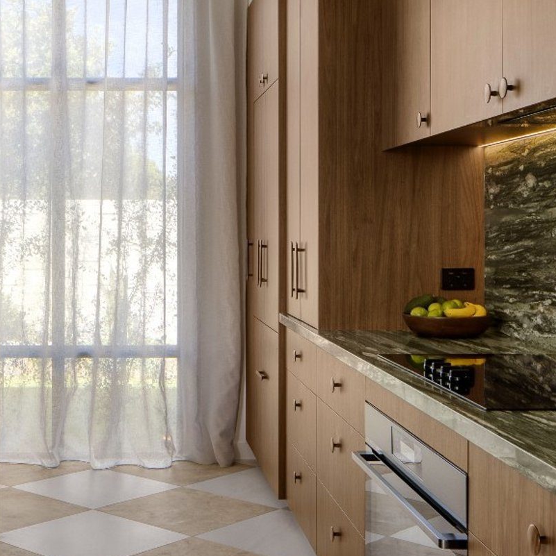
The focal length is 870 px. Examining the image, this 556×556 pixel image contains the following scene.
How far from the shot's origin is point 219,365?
4534 millimetres

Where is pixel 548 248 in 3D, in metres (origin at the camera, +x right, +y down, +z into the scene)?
(0.81, -0.09, 2.65)

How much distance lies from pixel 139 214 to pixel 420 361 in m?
2.49

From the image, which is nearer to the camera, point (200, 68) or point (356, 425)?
point (356, 425)

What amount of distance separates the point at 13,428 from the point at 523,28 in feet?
11.5

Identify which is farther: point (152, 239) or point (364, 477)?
point (152, 239)

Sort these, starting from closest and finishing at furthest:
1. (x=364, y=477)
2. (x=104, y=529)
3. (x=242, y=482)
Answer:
(x=364, y=477), (x=104, y=529), (x=242, y=482)

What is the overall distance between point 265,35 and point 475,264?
1541 millimetres

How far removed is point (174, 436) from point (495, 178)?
7.73 feet

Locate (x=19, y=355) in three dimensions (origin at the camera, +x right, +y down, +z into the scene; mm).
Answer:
(-1352, 406, 4482)

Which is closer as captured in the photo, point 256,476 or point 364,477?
point 364,477

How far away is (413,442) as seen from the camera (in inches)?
80.9

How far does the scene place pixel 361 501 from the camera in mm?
2491

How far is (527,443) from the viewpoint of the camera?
4.85ft

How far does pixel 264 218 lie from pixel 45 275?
1.24 m

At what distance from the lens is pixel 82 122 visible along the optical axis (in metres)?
4.43

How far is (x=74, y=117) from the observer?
4.44 metres

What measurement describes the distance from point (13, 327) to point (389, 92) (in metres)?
2.44

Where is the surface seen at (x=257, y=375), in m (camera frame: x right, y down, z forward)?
(-0.10, 0.47, 4.26)

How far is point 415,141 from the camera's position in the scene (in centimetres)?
279

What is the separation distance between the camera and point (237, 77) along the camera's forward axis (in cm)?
446

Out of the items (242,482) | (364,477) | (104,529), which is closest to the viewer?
(364,477)

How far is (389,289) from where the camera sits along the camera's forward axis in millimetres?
3134
